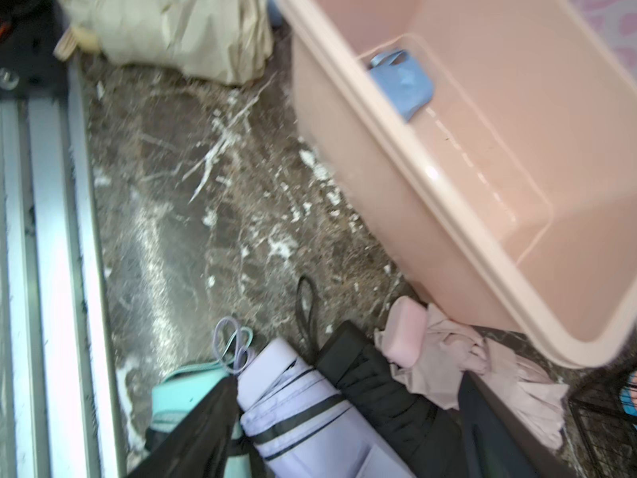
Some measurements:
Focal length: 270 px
Prompt: What's the distance to the black umbrella seen at (382, 384) from the camera position in m? Roughly is fine.
Response: approximately 0.21 m

Prompt: What's the distance to the lilac umbrella seen at (299, 397) from the camera position in m? Roughly is fine.
Response: approximately 0.20 m

Prompt: What's the distance to point (137, 285) from the camera position in m? Roughly is fine.
Response: approximately 0.24 m

